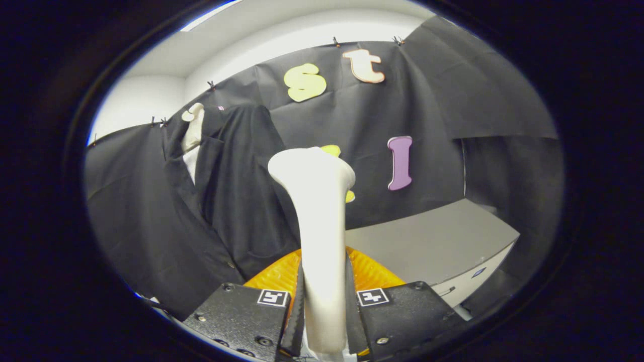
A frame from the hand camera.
**Question:** Give the 3D distance separating pixel (459, 233) and the steamer at (318, 226). In inches, please. Just the number.
**Answer:** 17.4

**Question:** Give the 3D distance separating pixel (231, 162) and pixel (238, 128). In inches, please. Just the number.
**Answer:** 3.5

**Question:** Give the 3D distance separating pixel (386, 132) and pixel (399, 128). In inches, please. Just the number.
**Answer:** 3.0

